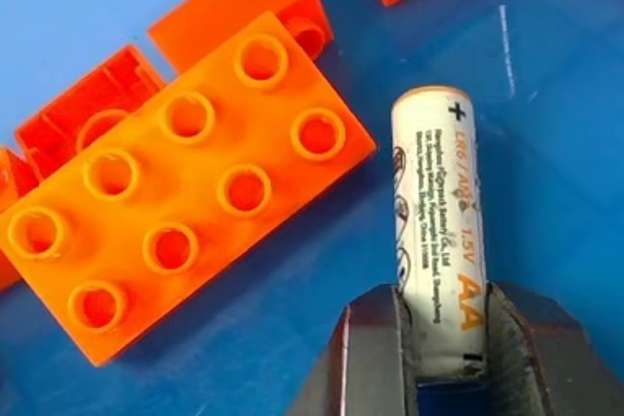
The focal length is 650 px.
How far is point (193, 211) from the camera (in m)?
0.107
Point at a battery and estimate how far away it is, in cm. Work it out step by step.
Location: (440, 235)
Opposite edges: (396, 235), (482, 230)
Apparent size = sqrt((482 - 396)**2 + (235 - 230)**2) = 86 px
True size ~ 1.3 cm
Distance from the camera = focal length * true size / apparent size = 650 * 1.3 / 86 = 9.8 cm
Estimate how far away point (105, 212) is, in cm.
10.5
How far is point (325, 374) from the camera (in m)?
0.073
